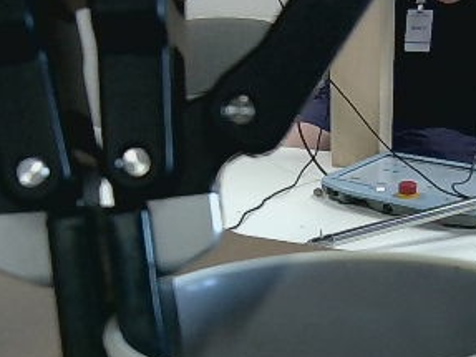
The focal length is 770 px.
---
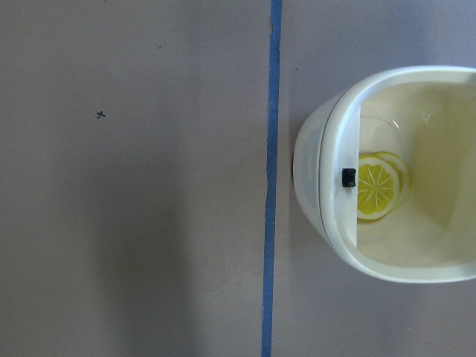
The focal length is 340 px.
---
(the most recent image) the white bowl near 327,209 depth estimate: 21.4 cm
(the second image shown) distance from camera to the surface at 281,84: 33.7 cm
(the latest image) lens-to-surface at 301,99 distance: 33.9 cm
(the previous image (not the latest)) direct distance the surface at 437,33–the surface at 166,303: 158.1 cm
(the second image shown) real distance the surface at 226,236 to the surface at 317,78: 18.2 cm
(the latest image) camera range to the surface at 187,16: 32.8 cm
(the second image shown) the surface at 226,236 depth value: 35.1 cm
